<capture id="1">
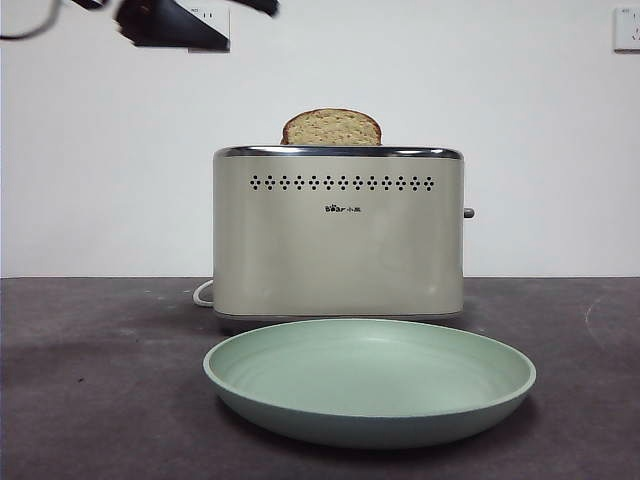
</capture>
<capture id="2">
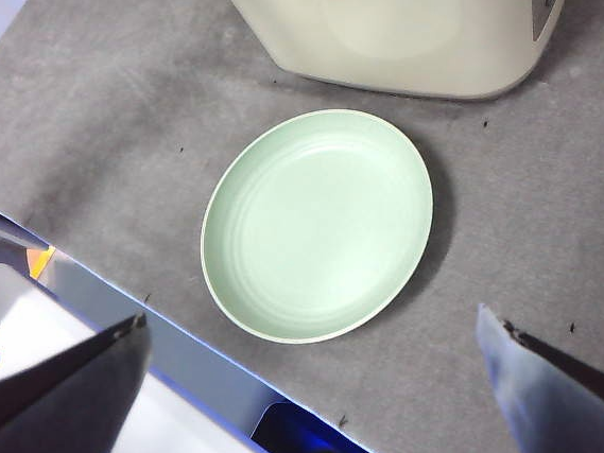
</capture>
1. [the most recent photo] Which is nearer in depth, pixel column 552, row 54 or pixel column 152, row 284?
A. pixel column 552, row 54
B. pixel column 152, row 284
A. pixel column 552, row 54
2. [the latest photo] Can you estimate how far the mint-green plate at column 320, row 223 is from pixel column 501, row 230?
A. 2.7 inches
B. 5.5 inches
B. 5.5 inches
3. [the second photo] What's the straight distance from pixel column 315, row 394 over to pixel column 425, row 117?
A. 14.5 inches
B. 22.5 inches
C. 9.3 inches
C. 9.3 inches
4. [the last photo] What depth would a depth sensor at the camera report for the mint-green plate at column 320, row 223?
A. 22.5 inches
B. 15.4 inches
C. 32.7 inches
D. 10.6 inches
B. 15.4 inches
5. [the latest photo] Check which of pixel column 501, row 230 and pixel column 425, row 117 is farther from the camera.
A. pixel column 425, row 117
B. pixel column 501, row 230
A. pixel column 425, row 117
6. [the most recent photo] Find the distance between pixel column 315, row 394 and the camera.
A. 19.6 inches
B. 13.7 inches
B. 13.7 inches
